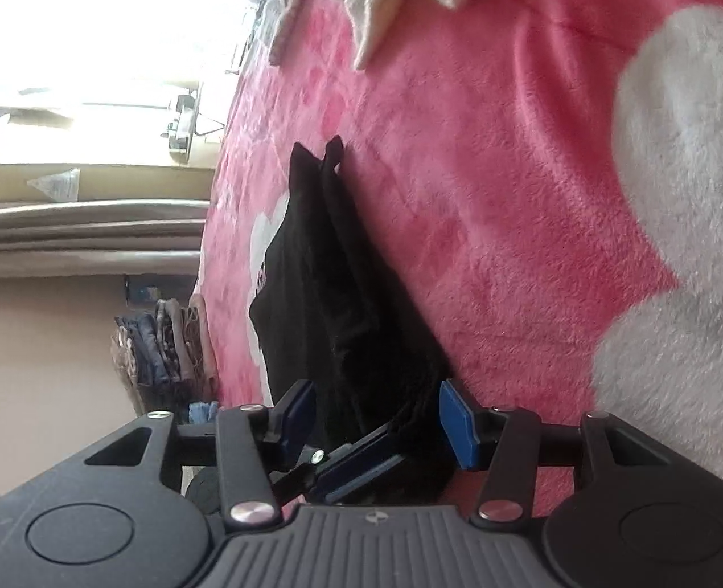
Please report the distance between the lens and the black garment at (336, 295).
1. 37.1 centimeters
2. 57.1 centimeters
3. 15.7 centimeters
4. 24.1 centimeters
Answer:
4.
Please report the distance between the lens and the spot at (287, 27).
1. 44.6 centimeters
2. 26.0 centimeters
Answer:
1.
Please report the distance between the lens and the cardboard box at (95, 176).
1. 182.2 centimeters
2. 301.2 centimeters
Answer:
1.
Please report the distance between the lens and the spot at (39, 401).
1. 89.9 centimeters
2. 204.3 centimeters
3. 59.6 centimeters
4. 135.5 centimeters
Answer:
4.
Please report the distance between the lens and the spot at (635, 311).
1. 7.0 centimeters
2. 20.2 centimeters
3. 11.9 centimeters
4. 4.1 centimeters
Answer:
3.
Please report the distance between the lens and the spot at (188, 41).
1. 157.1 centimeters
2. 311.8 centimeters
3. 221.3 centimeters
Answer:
3.
